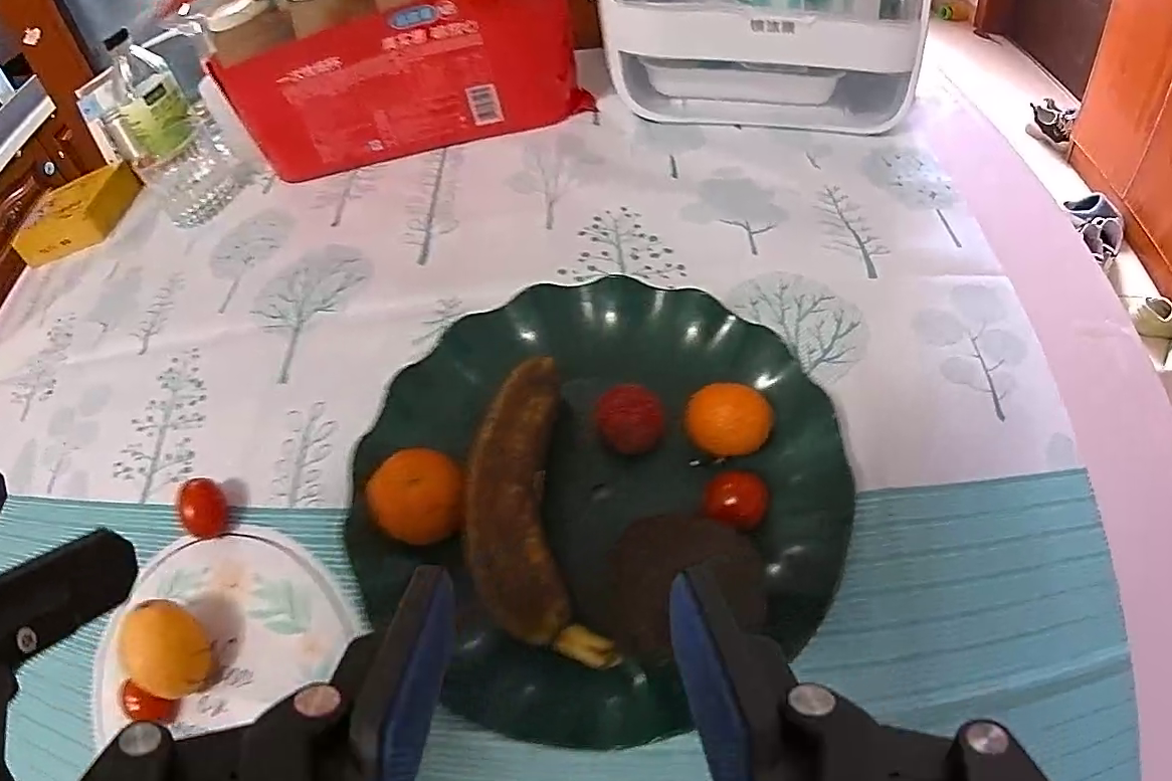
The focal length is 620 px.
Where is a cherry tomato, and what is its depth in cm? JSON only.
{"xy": [735, 500], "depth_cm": 25.8}
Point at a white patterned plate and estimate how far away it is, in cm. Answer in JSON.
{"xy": [276, 617], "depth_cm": 28.8}
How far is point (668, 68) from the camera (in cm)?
41.6
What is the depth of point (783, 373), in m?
0.294
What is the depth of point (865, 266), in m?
0.351
